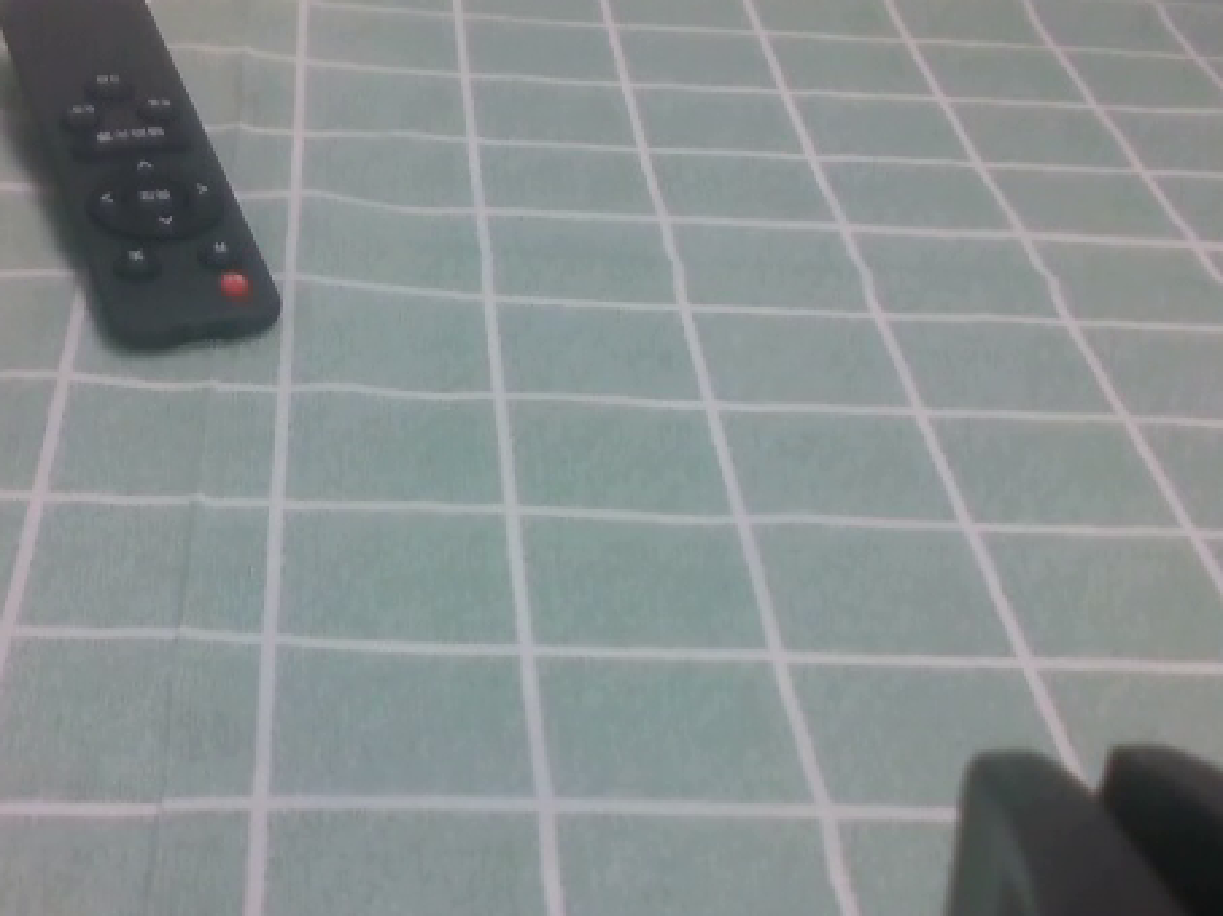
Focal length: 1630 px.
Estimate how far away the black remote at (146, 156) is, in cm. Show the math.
True size ≈ 4.2 cm
Opposite edges: (58, 188), (205, 136)
Apparent size = √((205 − 58)² + (188 − 136)²) = 156 px
Depth = focal length × true size ÷ apparent size = 1630 × 4.2 ÷ 156 = 43.9 cm
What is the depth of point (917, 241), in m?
0.452
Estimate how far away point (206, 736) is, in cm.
29.9
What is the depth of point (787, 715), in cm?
31.6
